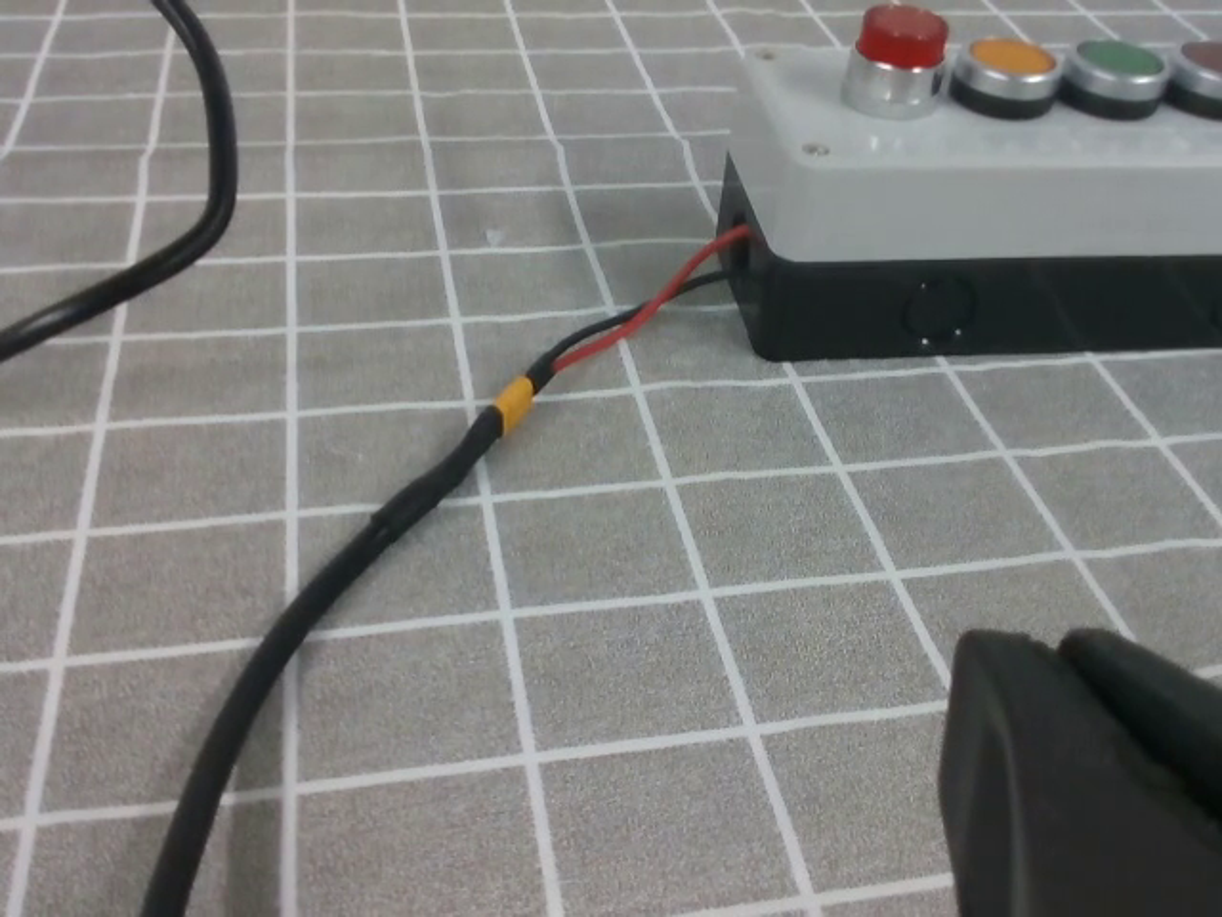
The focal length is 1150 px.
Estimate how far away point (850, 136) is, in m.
0.319
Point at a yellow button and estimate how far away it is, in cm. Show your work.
Position in the image: (1007, 56)
Opposite edges: (970, 48), (1054, 65)
Size in the image = sqrt((1054 - 970)**2 + (65 - 48)**2) = 86 px
True size ~ 2.4 cm
Depth = focal length * true size / size in the image = 1150 * 2.4 / 86 = 32.1 cm
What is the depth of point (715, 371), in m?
0.345
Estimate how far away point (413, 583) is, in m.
0.278
